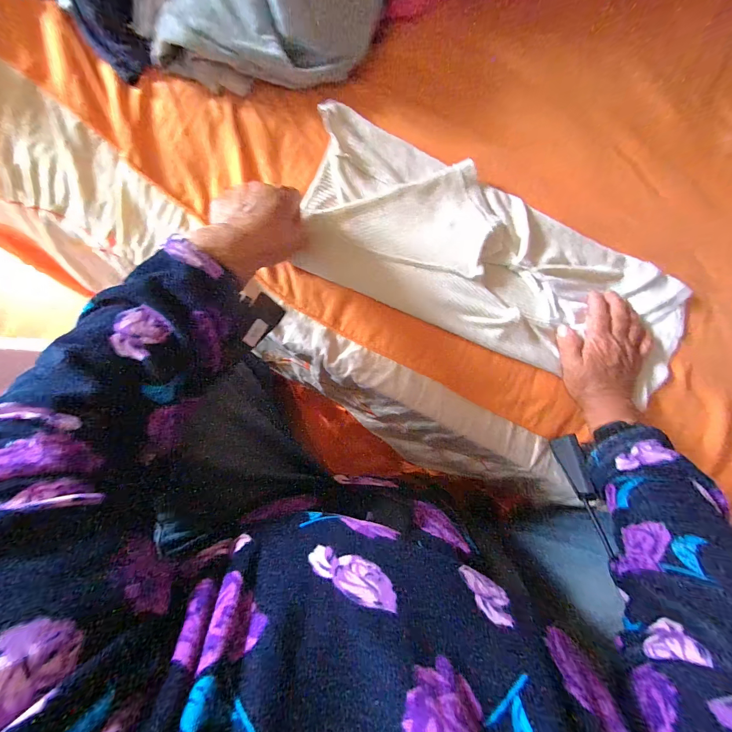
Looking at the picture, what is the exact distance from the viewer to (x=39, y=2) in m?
0.352

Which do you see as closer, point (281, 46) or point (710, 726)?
point (710, 726)

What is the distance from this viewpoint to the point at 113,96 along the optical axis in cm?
36.0

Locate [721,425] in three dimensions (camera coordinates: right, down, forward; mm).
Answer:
(457, 77, 414)

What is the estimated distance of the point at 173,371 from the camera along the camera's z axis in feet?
0.741

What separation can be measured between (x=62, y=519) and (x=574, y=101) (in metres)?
0.688

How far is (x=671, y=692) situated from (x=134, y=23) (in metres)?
0.722

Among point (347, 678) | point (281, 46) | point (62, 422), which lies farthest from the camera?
point (281, 46)

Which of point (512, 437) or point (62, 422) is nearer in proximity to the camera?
point (62, 422)

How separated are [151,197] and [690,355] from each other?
2.247 ft

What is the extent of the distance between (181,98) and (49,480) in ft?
1.405

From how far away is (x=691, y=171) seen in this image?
1.476 ft

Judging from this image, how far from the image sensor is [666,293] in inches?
16.23

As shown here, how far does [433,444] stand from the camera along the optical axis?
48.3 centimetres

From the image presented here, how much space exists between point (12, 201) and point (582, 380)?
0.674m

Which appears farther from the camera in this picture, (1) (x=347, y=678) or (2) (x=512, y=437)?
(2) (x=512, y=437)

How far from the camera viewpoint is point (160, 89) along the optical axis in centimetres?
37.1

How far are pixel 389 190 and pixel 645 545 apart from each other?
42.1cm

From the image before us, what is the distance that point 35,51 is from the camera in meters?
0.353

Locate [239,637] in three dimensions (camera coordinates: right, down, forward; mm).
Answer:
(-59, 126, 149)

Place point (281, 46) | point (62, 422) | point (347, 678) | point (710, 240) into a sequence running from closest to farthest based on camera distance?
point (347, 678)
point (62, 422)
point (281, 46)
point (710, 240)

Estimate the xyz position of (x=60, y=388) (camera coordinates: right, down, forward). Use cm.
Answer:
(-18.1, 1.3, 19.0)

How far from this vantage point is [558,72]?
0.446 m
